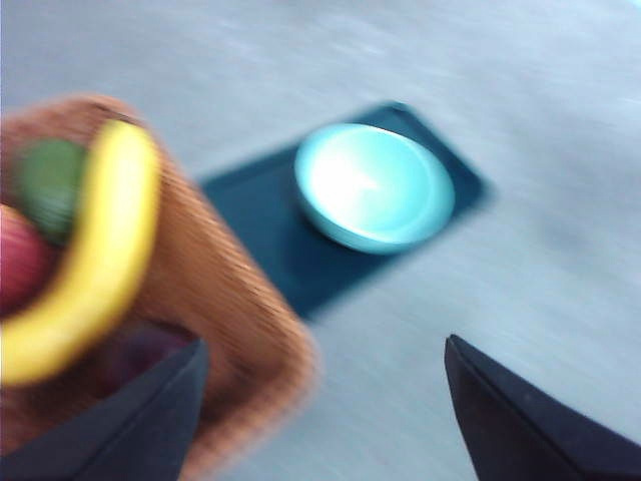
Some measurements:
Which side of the banana at 95,252 would you tap to send it away from the middle of the picture, right or left?
right
Shifting the gripper to the camera's left: is that moving closer to the banana at 95,252?
yes
